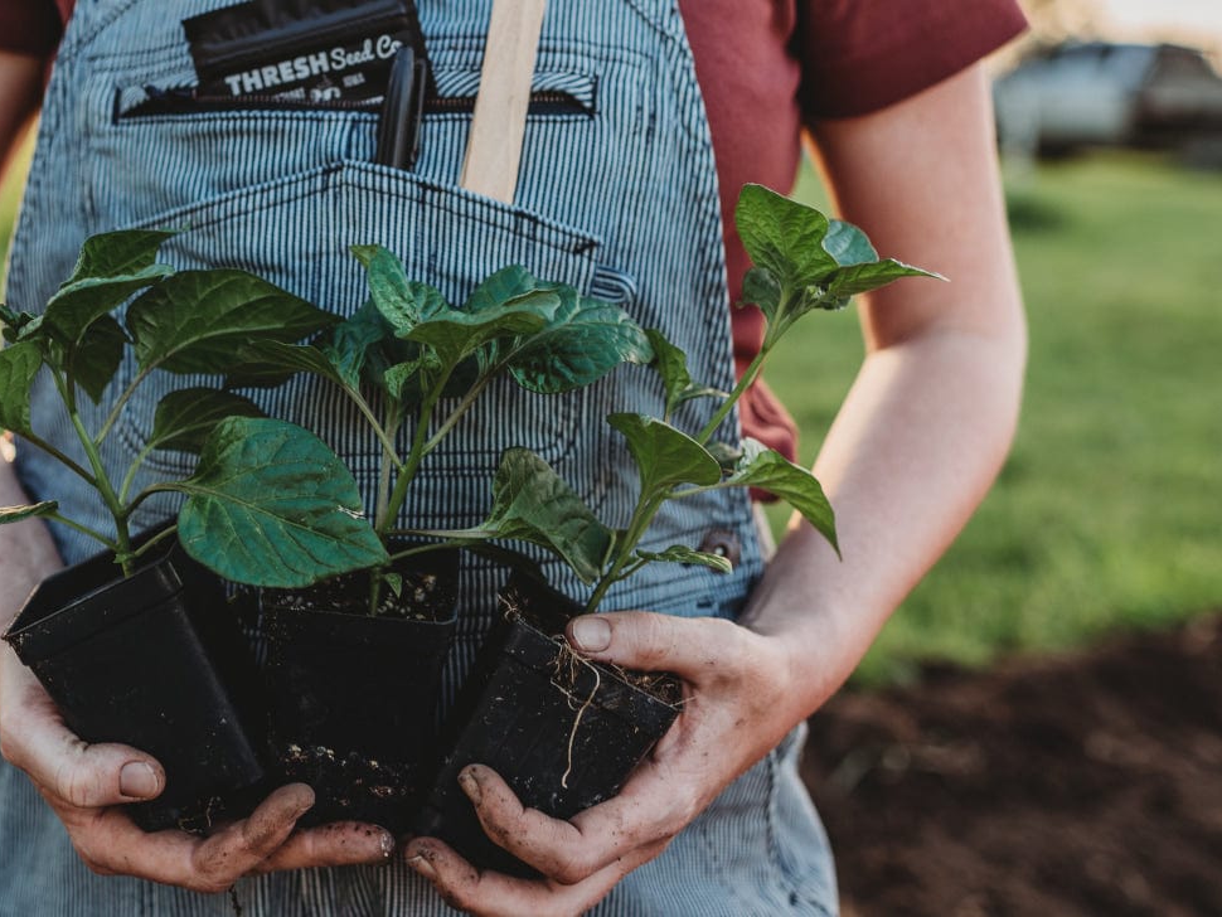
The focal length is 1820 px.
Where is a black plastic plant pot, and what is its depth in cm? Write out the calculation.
Position in the image: (539, 723)
Endpoints: (462, 855), (580, 610)
Size in pixels = √((580 - 462)² + (855 - 610)²) = 272 px
True size ≈ 9.8 cm
Depth = focal length × true size / size in pixels = 1820 × 9.8 / 272 = 65.6 cm
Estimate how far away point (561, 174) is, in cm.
70.8
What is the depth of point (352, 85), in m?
0.715
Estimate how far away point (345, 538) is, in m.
0.625
